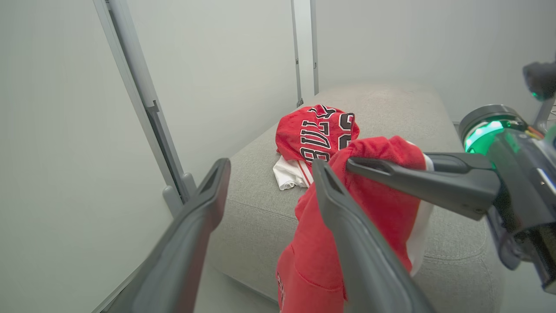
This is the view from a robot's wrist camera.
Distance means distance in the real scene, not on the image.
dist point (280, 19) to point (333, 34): 32 centimetres
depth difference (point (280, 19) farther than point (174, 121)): 52 centimetres
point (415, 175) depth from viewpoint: 12 centimetres
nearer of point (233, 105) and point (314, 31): point (233, 105)
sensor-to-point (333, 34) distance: 124 centimetres
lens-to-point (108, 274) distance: 54 centimetres
